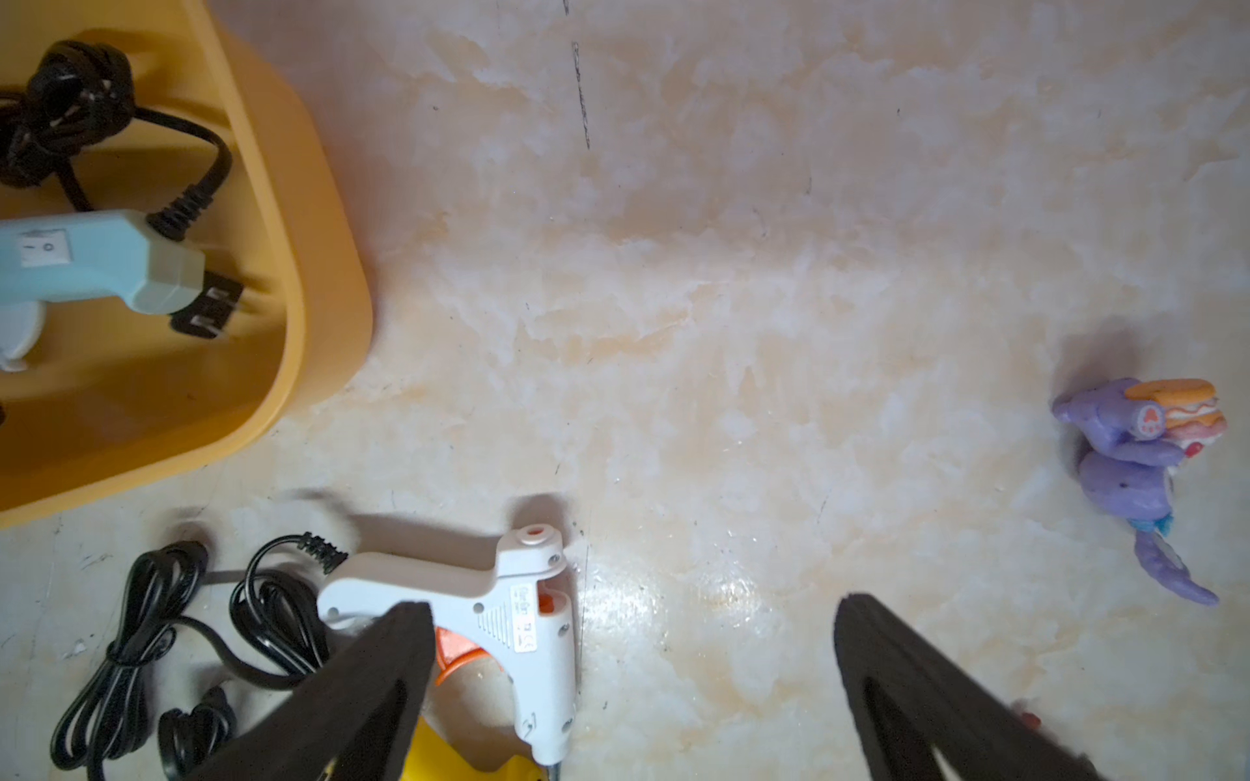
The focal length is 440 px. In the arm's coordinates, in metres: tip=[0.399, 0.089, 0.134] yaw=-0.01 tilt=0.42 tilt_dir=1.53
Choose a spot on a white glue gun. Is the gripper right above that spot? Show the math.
White glue gun: at (488, 606)
Going straight down, the gripper lands at: (626, 483)
Gap right in the image ≈ -0.064 m
Gap up in the image ≈ -0.049 m
Image right, in the arm's axes = (cos(yaw), sin(yaw)) = (cos(-0.01), sin(-0.01)) = (1.000, -0.010)
Image up, in the arm's axes = (-sin(yaw), cos(yaw)) = (0.010, 1.000)
Move = gap right × image right + gap up × image up = -0.064 × (1.000, -0.010) + (-0.049) × (0.010, 1.000) = (-0.064, -0.048) m
Target = tip + move = (0.399, 0.089) + (-0.064, -0.048) = (0.335, 0.041) m
Distance to move = √((-0.064)² + (-0.048)²) = 0.080 m
Lined up (within 0.02 m)? 0.080 ≥ 0.02, so no
